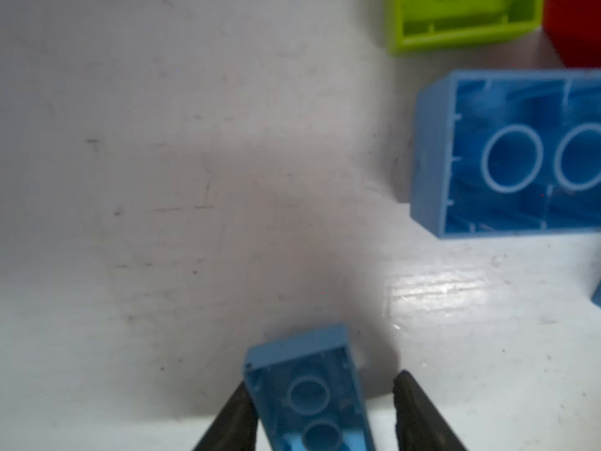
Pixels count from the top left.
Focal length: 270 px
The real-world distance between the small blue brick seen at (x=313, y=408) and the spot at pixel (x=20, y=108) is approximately 111mm.
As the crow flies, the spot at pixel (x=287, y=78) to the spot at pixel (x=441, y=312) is 82mm.
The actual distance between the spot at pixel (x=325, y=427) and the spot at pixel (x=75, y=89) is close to 114mm.
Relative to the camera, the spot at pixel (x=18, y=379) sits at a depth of 100mm.
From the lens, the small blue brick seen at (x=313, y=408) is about 83mm away.
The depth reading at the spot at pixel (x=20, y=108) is 79mm.
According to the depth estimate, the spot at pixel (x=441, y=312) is 87mm from the camera.
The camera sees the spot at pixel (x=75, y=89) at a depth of 77mm.
